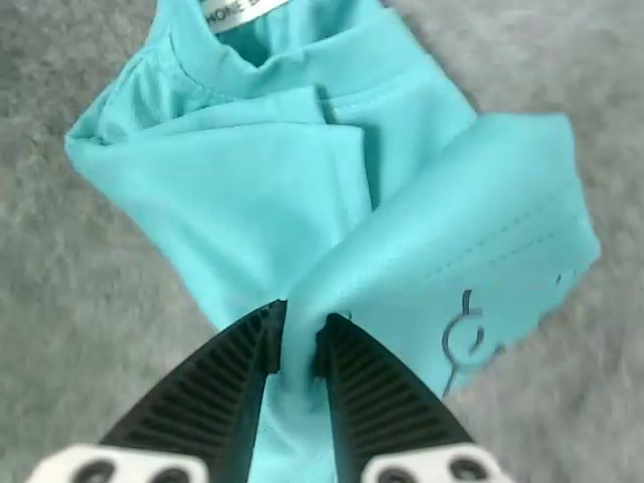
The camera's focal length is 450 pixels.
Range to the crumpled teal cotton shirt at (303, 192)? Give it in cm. Approx. 16 centimeters.
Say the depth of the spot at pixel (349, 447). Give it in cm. Approx. 8 centimeters.
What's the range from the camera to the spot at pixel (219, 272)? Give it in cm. Approx. 16 centimeters.
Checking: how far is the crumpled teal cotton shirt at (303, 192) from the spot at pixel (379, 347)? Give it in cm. Approx. 7 centimeters.
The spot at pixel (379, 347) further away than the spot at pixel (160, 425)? Yep.
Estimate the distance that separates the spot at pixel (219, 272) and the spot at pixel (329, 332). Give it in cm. Approx. 6 centimeters.
